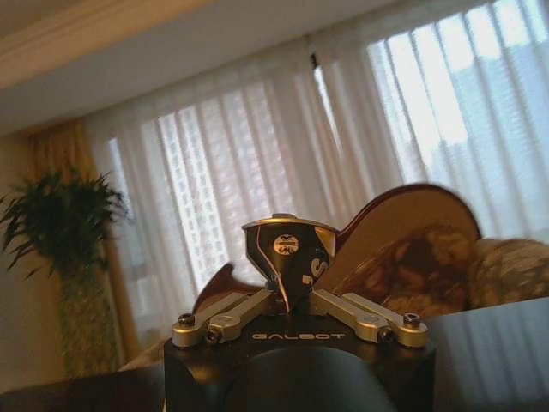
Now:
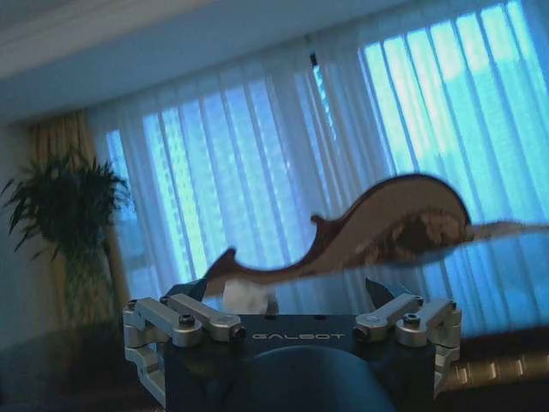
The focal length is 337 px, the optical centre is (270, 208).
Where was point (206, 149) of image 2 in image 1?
[204, 157]
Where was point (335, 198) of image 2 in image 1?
[339, 207]
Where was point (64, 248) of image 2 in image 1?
[59, 266]
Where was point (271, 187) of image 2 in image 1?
[272, 195]
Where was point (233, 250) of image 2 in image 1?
[231, 265]
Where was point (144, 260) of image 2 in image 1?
[145, 274]
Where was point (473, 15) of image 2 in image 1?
[484, 6]
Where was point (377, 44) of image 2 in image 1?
[381, 40]
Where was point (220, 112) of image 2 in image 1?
[217, 117]
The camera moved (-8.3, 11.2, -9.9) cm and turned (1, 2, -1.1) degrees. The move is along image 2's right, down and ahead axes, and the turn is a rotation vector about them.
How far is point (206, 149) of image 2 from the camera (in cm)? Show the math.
Match in image 1: (204, 157)
Lens distortion: small
Without the rotation = (204, 157) rotated by (-1, -2, 1.1) degrees = (193, 161)
Parallax in x = 193 − 206 = -13 px
Pixels from centre = 193 − 270 = -77 px
Depth = (focal length × move right − pixels from centre × move ahead) / parallax = (337 × (-8.3) − (-77) × (-9.9)) / (-13) = (-2797.1 − 762.3) / (-13) = -3559.4 / (-13) = 273.8 cm
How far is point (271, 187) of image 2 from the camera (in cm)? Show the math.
Match in image 1: (272, 195)
Lens distortion: small
Without the rotation = (272, 195) rotated by (-1, -2, 1.1) degrees = (260, 201)
Parallax in y = 201 − 187 = 14 px
Pixels from centre = 201 − 208 = -7 px
Depth = (focal length × move down − pixels from centre × move ahead) / parallax = (337 × 11.2 − (-7) × (-9.9)) / 14 = (3774.4 − 69.3) / 14 = 3705.1 / 14 = 264.6 cm
